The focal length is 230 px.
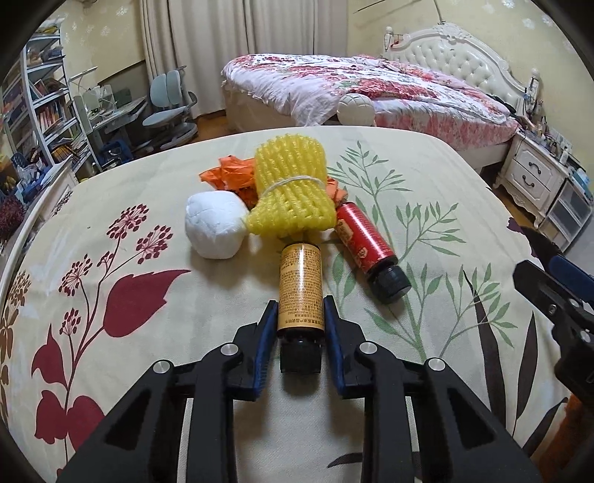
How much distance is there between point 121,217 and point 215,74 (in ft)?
8.733

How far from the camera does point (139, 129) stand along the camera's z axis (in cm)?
183.1

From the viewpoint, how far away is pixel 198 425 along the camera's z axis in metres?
0.042

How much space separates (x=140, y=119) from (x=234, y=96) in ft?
4.391

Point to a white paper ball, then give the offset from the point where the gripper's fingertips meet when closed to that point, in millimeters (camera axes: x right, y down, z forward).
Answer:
(215, 230), offset (-48, -46, -4)

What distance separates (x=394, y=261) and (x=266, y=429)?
0.118 meters

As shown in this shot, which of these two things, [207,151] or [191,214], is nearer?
[191,214]

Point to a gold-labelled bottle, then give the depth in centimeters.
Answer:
(300, 290), 11.0 centimeters

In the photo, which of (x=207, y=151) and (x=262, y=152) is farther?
(x=207, y=151)

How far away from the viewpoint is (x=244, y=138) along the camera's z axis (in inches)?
11.38

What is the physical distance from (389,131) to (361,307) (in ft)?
0.967

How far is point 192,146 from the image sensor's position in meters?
0.292

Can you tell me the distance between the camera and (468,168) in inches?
9.74

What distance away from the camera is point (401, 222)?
0.564 feet

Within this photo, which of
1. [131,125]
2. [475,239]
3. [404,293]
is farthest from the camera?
[131,125]

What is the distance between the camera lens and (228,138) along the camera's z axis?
295 millimetres

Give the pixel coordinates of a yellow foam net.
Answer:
(291, 191)

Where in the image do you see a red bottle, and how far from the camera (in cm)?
[366, 245], 13.2 cm

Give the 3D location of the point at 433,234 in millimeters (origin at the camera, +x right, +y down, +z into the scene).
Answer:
(110, -12, 163)

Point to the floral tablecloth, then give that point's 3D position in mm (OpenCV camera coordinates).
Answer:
(426,178), at (143, -80, 217)

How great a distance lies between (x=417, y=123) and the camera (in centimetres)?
57.6

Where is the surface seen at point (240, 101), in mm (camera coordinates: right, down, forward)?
(-392, -1006, 1271)
